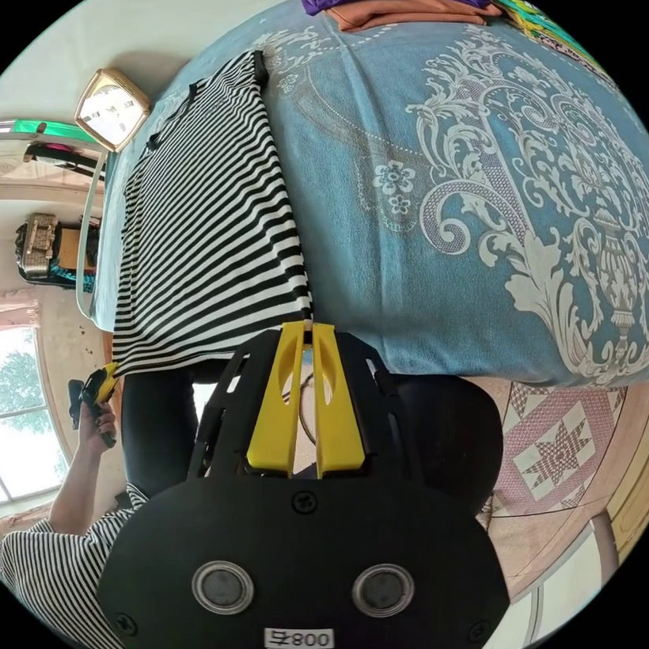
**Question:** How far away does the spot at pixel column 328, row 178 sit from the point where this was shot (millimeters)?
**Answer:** 223mm

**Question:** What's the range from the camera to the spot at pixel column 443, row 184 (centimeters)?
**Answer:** 17.6cm

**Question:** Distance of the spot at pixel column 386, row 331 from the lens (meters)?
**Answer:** 0.213m

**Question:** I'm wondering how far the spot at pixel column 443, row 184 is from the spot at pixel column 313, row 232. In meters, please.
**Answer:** 0.146m

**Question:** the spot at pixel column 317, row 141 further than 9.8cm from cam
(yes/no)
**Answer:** yes

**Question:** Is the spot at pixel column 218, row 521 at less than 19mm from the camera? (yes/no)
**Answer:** no

